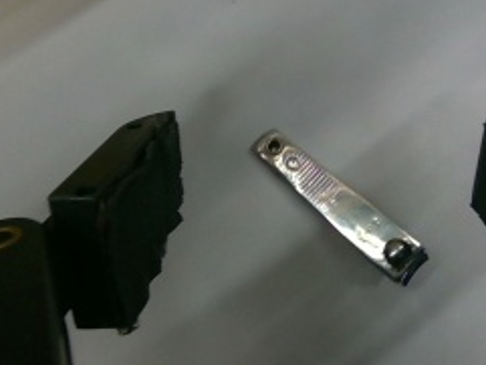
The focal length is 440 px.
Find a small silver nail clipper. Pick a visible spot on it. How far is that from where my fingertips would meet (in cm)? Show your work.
Where the fingertips would meet: pixel (325, 156), depth ~ 11.4 cm
Small silver nail clipper: pixel (341, 206), depth ~ 12.8 cm
Ahead = object depth - fingertip depth = 12.8 - 11.4 = 1.4 cm
Right of the fingertips ~ 0.6 cm
Down from the fingertips ~ 1.6 cm
Distance = sqrt(ahead**2 + right**2 + down**2) = sqrt(1.4**2 + 0.6**2 + 1.6**2) = 2.2 cm
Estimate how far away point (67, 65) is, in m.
0.149
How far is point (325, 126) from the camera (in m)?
0.138
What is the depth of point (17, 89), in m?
0.147
